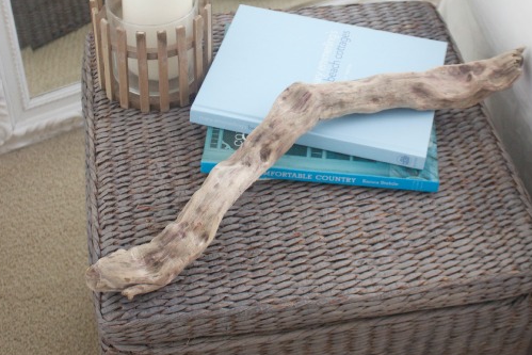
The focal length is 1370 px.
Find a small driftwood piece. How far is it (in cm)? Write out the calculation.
Location: (275, 144)
Edges: (86, 278), (521, 48)
Apparent size = sqrt((521 - 86)^2 + (278 - 48)^2) = 492 px
Actual size: about 45.3 cm
Distance = focal length * actual size / apparent size = 1370 * 45.3 / 492 = 126.1 cm
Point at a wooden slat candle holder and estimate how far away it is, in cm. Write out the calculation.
Location: (145, 57)
Edges: (95, 45), (211, 61)
Apparent size = sqrt((211 - 95)^2 + (61 - 45)^2) = 117 px
Actual size: about 11.7 cm
Distance = focal length * actual size / apparent size = 1370 * 11.7 / 117 = 137.0 cm
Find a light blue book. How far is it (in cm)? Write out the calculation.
Location: (316, 61)
Edges: (213, 61), (433, 112)
Apparent size = sqrt((433 - 213)^2 + (112 - 61)^2) = 226 px
Actual size: about 22.7 cm
Distance = focal length * actual size / apparent size = 1370 * 22.7 / 226 = 137.6 cm
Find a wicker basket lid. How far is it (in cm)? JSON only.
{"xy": [310, 223], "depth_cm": 125.7}
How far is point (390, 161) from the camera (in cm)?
129.3
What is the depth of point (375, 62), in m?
1.390
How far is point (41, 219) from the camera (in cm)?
175.9
